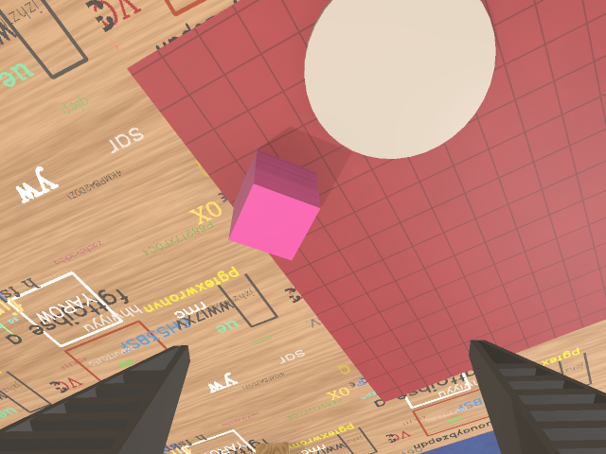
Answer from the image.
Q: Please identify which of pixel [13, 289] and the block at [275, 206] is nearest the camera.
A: the block at [275, 206]
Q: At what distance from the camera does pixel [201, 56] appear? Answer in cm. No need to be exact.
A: about 24 cm
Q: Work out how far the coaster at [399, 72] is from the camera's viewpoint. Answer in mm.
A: about 241 mm
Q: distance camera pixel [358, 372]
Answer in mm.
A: about 377 mm
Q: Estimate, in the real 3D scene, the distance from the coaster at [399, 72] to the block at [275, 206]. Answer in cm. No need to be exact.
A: about 9 cm
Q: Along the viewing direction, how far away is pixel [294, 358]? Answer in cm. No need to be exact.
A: about 37 cm
